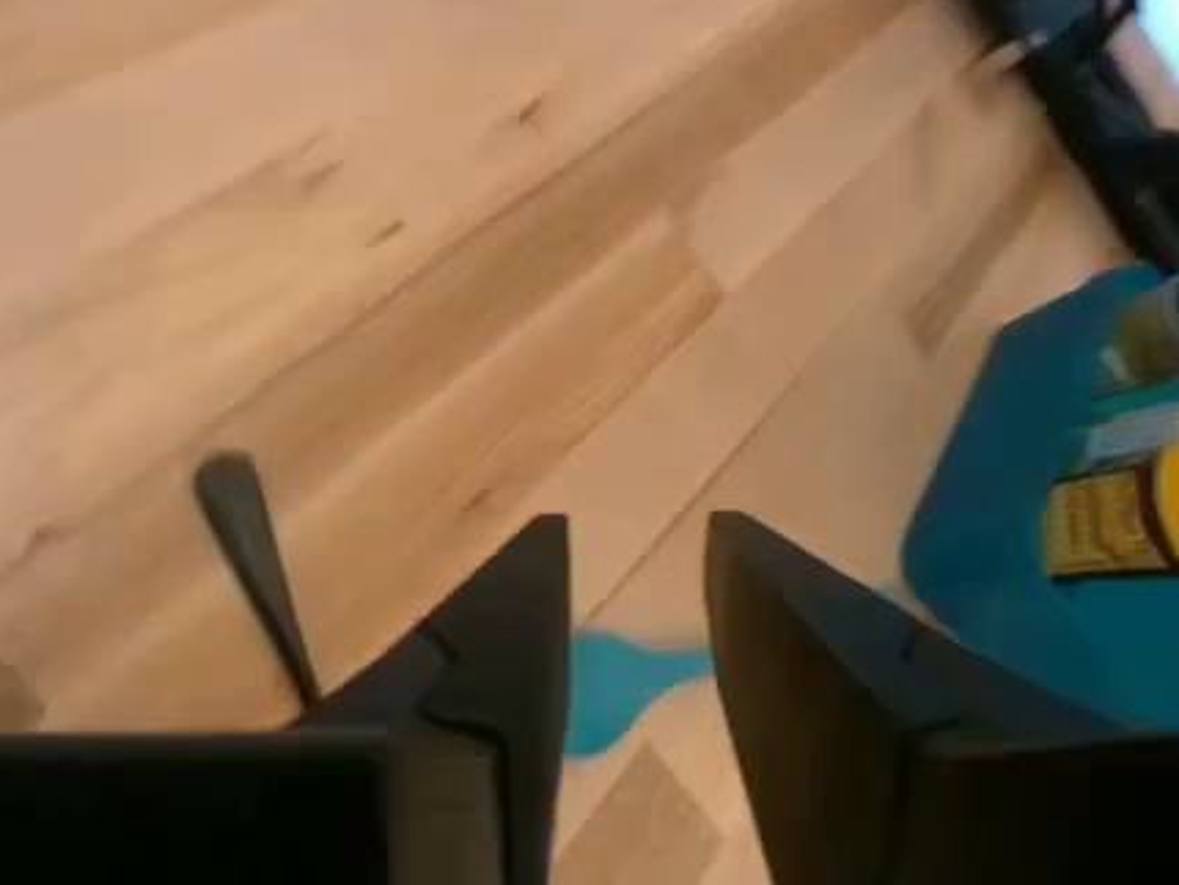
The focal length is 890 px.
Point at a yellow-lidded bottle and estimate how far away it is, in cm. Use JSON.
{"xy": [1163, 515], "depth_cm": 30.2}
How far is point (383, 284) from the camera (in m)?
0.282
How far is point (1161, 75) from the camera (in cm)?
61.0
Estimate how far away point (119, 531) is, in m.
0.229
